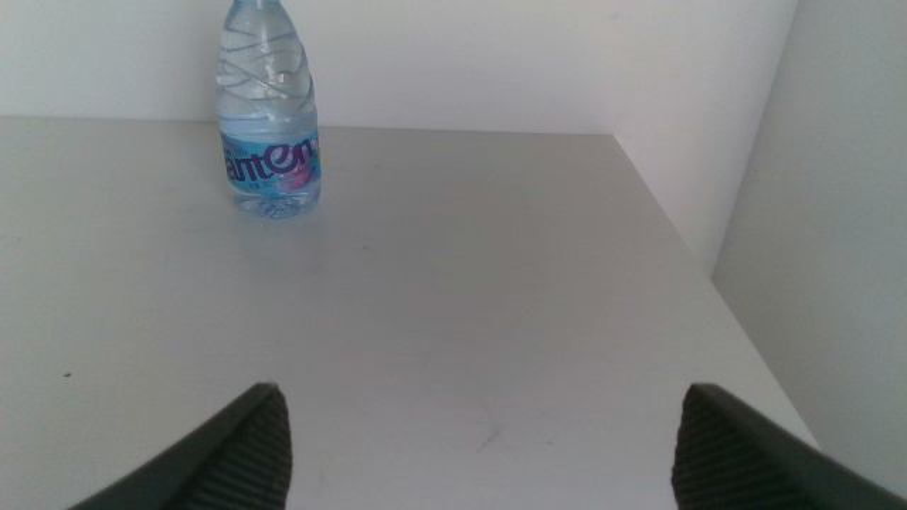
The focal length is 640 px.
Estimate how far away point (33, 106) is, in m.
0.592
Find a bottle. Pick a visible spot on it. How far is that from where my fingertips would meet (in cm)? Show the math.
Where the fingertips would meet: at (483, 431), depth: about 11.9 cm
Bottle: at (265, 89), depth: about 42.7 cm
Ahead = object depth - fingertip depth = 42.7 - 11.9 = 30.8 cm
Right of the fingertips: about -12.6 cm
Down from the fingertips: about -14.4 cm
Distance = sqrt(ahead^2 + right^2 + down^2) = sqrt(30.8^2 + (-12.6)^2 + (-14.4)^2) = 36.3 cm
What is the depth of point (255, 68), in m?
0.421
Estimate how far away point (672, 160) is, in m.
0.688
